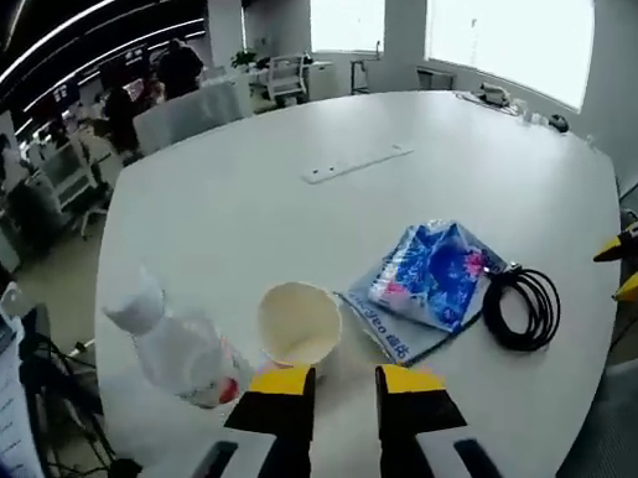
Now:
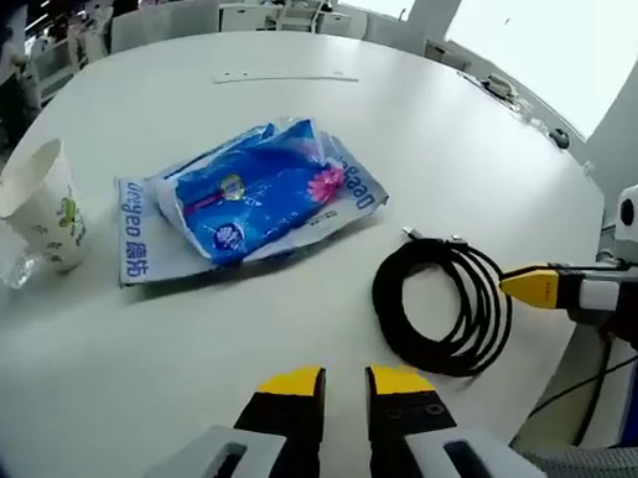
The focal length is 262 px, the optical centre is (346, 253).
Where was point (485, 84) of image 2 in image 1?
[483, 98]
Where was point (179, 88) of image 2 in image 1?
[282, 192]
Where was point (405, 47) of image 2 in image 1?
[403, 85]
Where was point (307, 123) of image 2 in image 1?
[454, 225]
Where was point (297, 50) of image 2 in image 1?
[342, 126]
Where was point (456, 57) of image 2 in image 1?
[443, 75]
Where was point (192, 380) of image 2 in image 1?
[460, 399]
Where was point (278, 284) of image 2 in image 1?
[475, 330]
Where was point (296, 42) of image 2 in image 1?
[332, 116]
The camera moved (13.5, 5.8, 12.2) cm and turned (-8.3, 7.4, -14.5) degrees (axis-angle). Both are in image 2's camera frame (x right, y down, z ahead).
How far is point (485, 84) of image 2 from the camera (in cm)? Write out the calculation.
In image 1: (483, 98)
Lens distortion: too large to triangulate
Estimated depth: about 116.3 cm
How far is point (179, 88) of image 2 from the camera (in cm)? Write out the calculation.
In image 1: (282, 192)
Lens distortion: too large to triangulate
Estimated depth: about 29.1 cm
